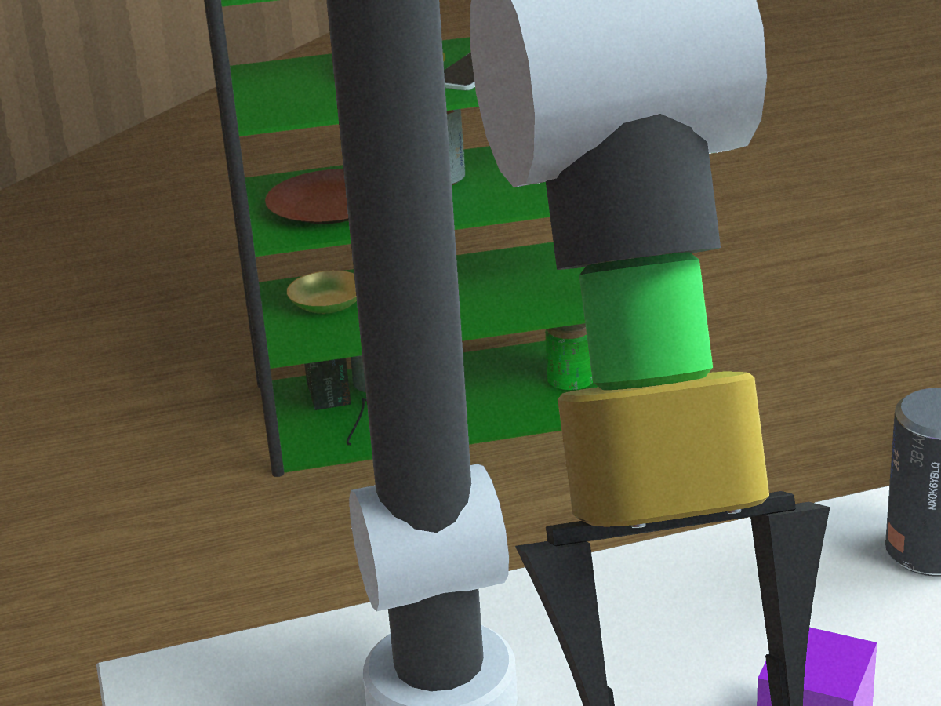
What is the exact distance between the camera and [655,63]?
565 mm

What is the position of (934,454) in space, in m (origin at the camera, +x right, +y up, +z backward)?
(0.317, -0.069, -1.166)

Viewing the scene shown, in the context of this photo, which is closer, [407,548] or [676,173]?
[676,173]

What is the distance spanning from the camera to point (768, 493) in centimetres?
59.0

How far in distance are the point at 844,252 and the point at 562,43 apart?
2.803m

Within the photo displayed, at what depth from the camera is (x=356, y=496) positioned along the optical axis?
1.043 m

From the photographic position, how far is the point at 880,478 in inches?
102.06

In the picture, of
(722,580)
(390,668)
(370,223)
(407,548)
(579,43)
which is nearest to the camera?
(579,43)

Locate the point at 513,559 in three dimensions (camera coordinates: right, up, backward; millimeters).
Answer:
(62, -299, -2467)

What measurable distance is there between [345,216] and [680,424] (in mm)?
2057

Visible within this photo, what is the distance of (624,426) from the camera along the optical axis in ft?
1.878

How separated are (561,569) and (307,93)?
2033 millimetres

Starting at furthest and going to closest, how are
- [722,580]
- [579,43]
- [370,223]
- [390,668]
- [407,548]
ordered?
[722,580], [390,668], [407,548], [370,223], [579,43]

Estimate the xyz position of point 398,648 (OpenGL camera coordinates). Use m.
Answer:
(-0.046, -0.188, -1.086)

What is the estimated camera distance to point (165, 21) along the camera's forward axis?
13.470 ft

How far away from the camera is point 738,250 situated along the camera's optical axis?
10.857 ft

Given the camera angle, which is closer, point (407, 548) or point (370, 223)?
point (370, 223)

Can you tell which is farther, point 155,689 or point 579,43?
point 155,689

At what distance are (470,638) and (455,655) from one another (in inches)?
0.54

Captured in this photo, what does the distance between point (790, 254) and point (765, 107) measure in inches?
30.86

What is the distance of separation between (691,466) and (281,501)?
210.2 centimetres

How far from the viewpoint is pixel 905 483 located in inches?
46.94

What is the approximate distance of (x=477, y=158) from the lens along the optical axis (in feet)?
9.138
